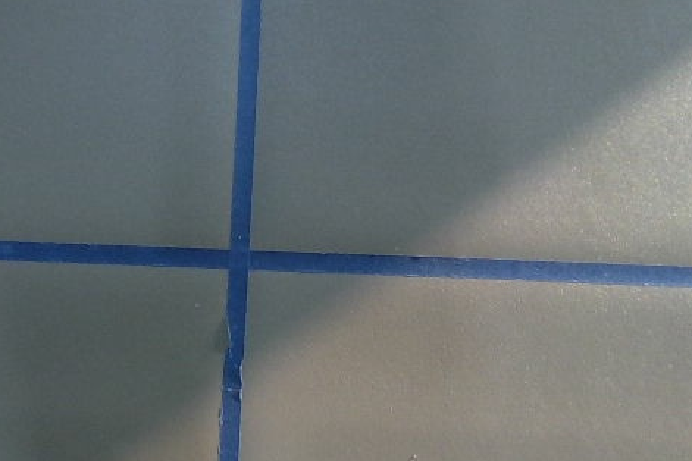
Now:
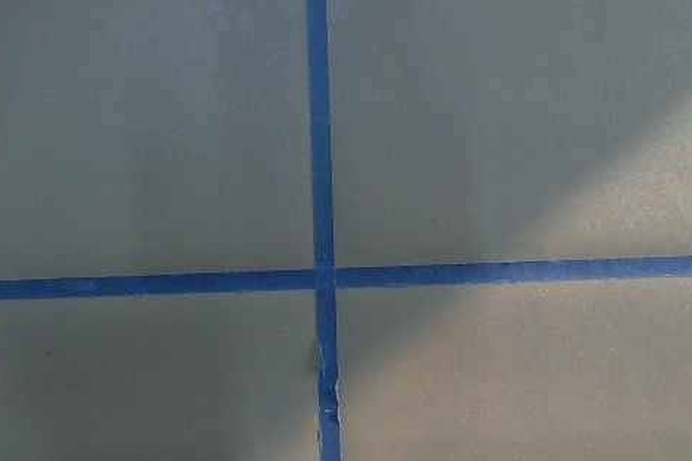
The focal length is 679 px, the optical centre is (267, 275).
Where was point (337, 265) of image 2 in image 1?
[251, 246]
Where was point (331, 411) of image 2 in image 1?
[234, 390]
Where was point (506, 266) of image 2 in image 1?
[415, 260]
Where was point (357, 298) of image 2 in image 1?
[269, 281]
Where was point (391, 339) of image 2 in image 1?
[299, 324]
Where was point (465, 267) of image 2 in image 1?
[376, 259]
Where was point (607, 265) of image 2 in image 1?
[515, 266]
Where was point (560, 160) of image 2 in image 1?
[478, 160]
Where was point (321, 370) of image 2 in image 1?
[227, 349]
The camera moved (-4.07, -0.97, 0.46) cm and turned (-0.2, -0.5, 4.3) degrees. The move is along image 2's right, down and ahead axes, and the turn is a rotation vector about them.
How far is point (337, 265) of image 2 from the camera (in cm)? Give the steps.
Match in image 1: (251, 246)
Lens distortion: small
Without the rotation = (251, 246) rotated by (0.2, 0.5, -4.3) degrees = (255, 245)
Disparity in x = 255 - 337 = -82 px
Pixels from centre = 255 - 267 = -12 px
Depth = (focal length * move right - pixels from centre * move ahead) / disparity = (679 * (-4.07) - (-12) * 0.46) / (-82) = (-2763.53 - (-5.52)) / (-82) = -2758.01 / (-82) = 33.6 cm
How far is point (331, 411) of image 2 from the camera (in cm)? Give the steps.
Match in image 1: (234, 390)
Lens distortion: small
Without the rotation = (234, 390) rotated by (0.2, 0.5, -4.3) degrees = (249, 389)
Disparity in x = 249 - 331 = -82 px
Pixels from centre = 249 - 267 = -18 px
Depth = (focal length * move right - pixels from centre * move ahead) / disparity = (679 * (-4.07) - (-18) * 0.46) / (-82) = (-2763.53 - (-8.28)) / (-82) = -2755.25 / (-82) = 33.6 cm
